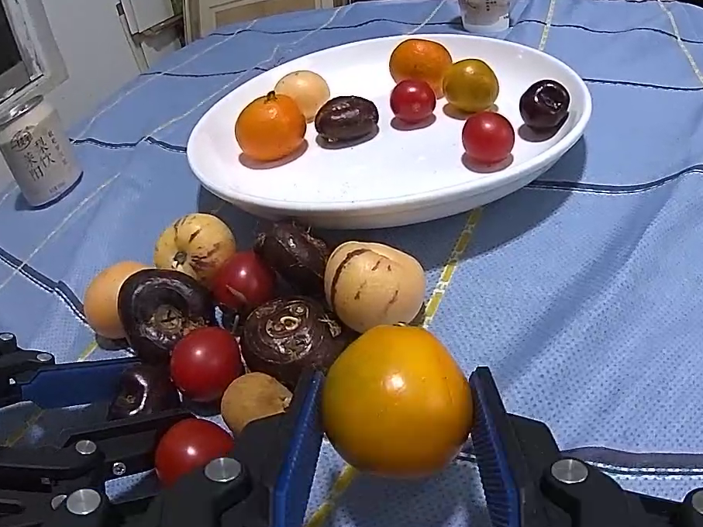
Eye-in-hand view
(1) Not the length, the width: how wide is the yellow-orange tomato at (397,404) in mm?
Solution: 35
(2) Which is nearer in depth, the white plate or the yellow-orange tomato at (397,404)?
Solution: yellow-orange tomato
